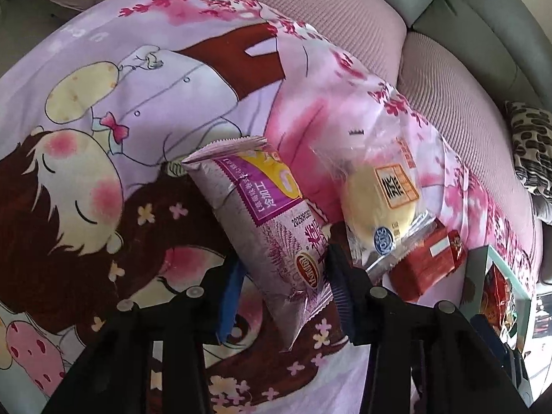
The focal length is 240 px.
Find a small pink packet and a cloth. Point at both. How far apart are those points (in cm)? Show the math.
Small pink packet: at (253, 195), depth: about 9.7 cm
Cloth: at (89, 215), depth: about 10.6 cm
Difference in the image plane: about 10.6 cm
Depth difference = 10.6 - 9.7 = 0.9 cm
Total distance = sqrt(difference in the image plane^2 + depth difference^2) = sqrt(10.6^2 + 0.9^2) = 10.6 cm
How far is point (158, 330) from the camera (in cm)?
6.1
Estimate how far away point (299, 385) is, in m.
0.113
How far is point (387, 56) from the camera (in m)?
0.348
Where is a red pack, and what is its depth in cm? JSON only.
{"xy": [439, 253], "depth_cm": 16.2}
